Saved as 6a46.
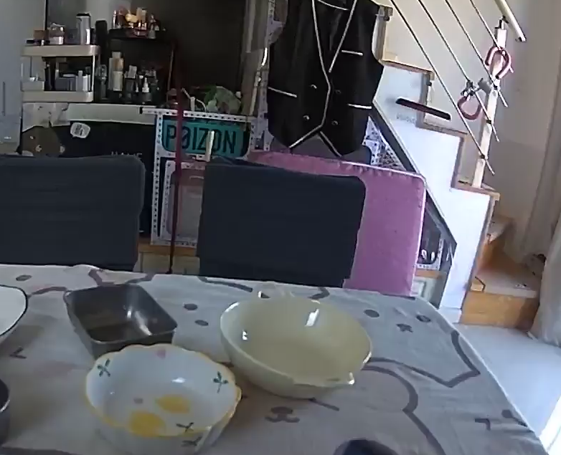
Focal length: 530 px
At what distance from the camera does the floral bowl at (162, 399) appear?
~0.52 metres
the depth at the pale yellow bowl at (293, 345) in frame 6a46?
~0.64 metres
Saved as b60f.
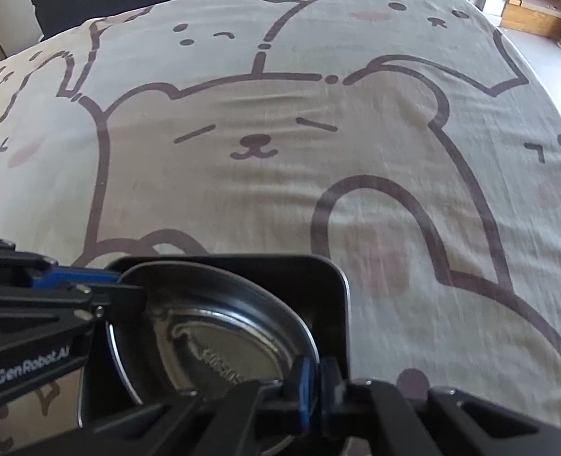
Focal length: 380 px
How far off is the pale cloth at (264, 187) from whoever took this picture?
~0.28 metres
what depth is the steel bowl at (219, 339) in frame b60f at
~0.18 metres
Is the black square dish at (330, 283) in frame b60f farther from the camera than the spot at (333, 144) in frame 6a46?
no
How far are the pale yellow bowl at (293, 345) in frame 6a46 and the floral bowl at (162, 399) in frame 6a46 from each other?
~0.19 metres
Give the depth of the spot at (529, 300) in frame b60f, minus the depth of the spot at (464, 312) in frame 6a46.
-2.45 metres
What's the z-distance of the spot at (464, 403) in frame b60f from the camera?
~0.07 metres
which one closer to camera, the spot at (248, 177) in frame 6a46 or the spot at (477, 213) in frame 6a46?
the spot at (248, 177) in frame 6a46
